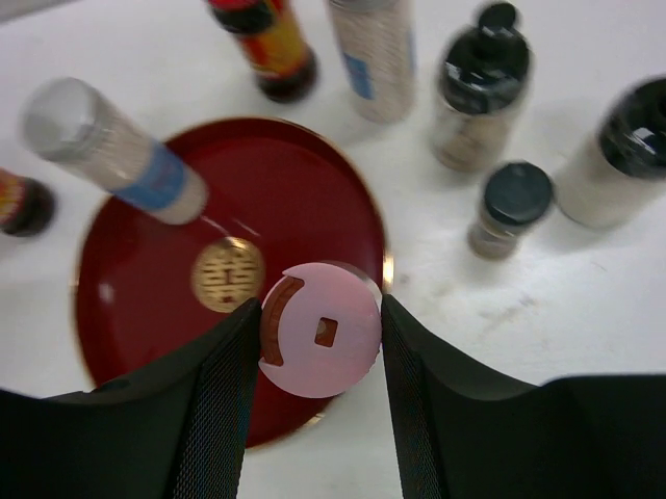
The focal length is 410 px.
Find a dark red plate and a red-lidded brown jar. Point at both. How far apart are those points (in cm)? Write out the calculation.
Dark red plate: pixel (287, 194), depth ≈ 38.7 cm
Red-lidded brown jar: pixel (26, 200), depth ≈ 41.1 cm
Difference in the image plane ≈ 26.9 cm
Depth difference = 41.1 - 38.7 = 2.4 cm
Straight-line distance = sqrt(difference in the image plane^2 + depth difference^2) = sqrt(26.9^2 + 2.4^2) = 27.0 cm
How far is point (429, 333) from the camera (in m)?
0.11
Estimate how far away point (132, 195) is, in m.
0.33
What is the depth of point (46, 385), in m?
0.40
